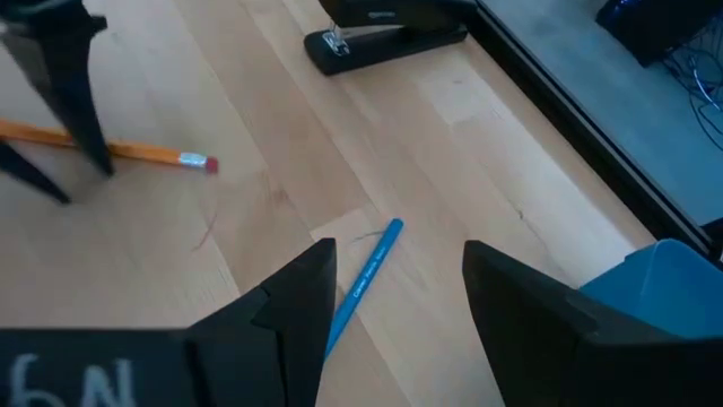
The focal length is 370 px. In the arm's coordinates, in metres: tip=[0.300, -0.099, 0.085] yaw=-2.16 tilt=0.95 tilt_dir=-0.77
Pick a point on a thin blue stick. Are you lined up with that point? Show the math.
Thin blue stick: pixel (345, 311)
Spot straight below the gripper: (339, 333)
Gap right in the picture: about 0.002 m
Gap up in the picture: about 0.011 m
Picture right, in the arm's axes = (cos(yaw), sin(yaw)) = (cos(-2.16), sin(-2.16)) = (-0.556, -0.831)
Picture up, in the arm's axes = (-sin(yaw), cos(yaw)) = (0.831, -0.556)
Move = gap right * picture right + gap up * picture up = 0.002 * (-0.556, -0.831) + 0.011 * (0.831, -0.556) = (0.008, -0.008) m
Goal = tip + move = (0.300, -0.099) + (0.008, -0.008) = (0.308, -0.107) m
Distance to move = sqrt(0.008^2 + (-0.008)^2) = 0.011 m
Lined up (within 0.02 m)? 0.011 < 0.02, so yes
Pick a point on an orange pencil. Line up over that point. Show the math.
Orange pencil: pixel (14, 131)
Spot straight below the gripper: (339, 333)
Gap right in the picture: about -0.178 m
Gap up in the picture: about 0.090 m
Picture right, in the arm's axes = (cos(yaw), sin(yaw)) = (cos(-2.16), sin(-2.16)) = (-0.556, -0.831)
Picture up, in the arm's axes = (-sin(yaw), cos(yaw)) = (0.831, -0.556)
Move = gap right * picture right + gap up * picture up = -0.178 * (-0.556, -0.831) + 0.090 * (0.831, -0.556) = (0.174, 0.098) m
Goal = tip + move = (0.300, -0.099) + (0.174, 0.098) = (0.474, -0.001) m
Distance to move = sqrt(0.174^2 + 0.098^2) = 0.200 m
Lined up before moving (within 0.02 m)? 0.200 >= 0.02, so no
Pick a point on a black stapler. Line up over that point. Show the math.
Black stapler: pixel (415, 32)
Spot straight below the gripper: (339, 333)
Gap right in the picture: about 0.052 m
Gap up in the picture: about 0.243 m
Picture right, in the arm's axes = (cos(yaw), sin(yaw)) = (cos(-2.16), sin(-2.16)) = (-0.556, -0.831)
Picture up, in the arm's axes = (-sin(yaw), cos(yaw)) = (0.831, -0.556)
Move = gap right * picture right + gap up * picture up = 0.052 * (-0.556, -0.831) + 0.243 * (0.831, -0.556) = (0.173, -0.178) m
Goal = tip + move = (0.300, -0.099) + (0.173, -0.178) = (0.473, -0.277) m
Distance to move = sqrt(0.173^2 + (-0.178)^2) = 0.248 m
Lined up before moving (within 0.02 m)? 0.248 >= 0.02, so no
